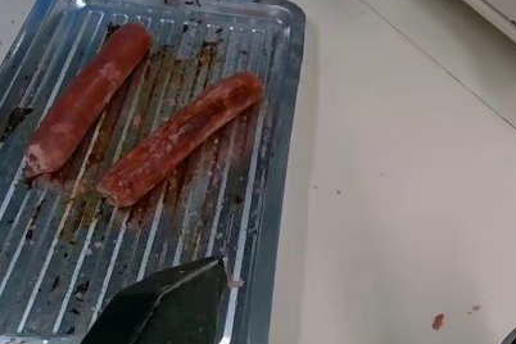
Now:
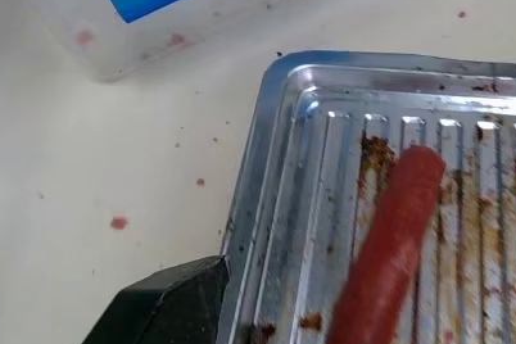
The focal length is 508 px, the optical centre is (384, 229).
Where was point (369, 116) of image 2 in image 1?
[116, 14]
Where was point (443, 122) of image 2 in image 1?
[163, 20]
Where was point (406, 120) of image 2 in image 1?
[139, 17]
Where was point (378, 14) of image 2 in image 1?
out of view
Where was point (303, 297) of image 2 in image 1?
[53, 97]
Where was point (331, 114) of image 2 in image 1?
[91, 11]
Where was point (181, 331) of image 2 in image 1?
on the gripper
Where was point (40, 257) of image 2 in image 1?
out of view
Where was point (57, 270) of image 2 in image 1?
out of view
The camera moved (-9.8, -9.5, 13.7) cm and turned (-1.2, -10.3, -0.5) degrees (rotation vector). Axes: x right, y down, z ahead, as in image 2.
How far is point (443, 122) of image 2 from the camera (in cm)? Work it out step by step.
Match in image 1: (163, 20)
Lens distortion: small
With the camera's turn undone = (163, 20) rotated by (1.2, 10.3, 0.5) degrees = (265, 19)
Disparity in x = 265 − 443 = -178 px
Pixels from centre = 265 − 384 = -119 px
Depth = (focal length × move right − pixels from centre × move ahead) ÷ disparity = (508 × (-9.8) − (-119) × 13.7) ÷ (-178) = (-4978.4 − (-1630.3)) ÷ (-178) = -3348.1 ÷ (-178) = 18.8 cm
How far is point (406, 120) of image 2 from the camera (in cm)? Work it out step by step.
Match in image 1: (139, 17)
Lens distortion: small
With the camera's turn undone = (139, 17) rotated by (1.2, 10.3, 0.5) degrees = (244, 17)
Disparity in x = 244 − 406 = -162 px
Pixels from centre = 244 − 384 = -140 px
Depth = (focal length × move right − pixels from centre × move ahead) ÷ disparity = (508 × (-9.8) − (-140) × 13.7) ÷ (-162) = (-4978.4 − (-1918)) ÷ (-162) = -3060.4 ÷ (-162) = 18.9 cm
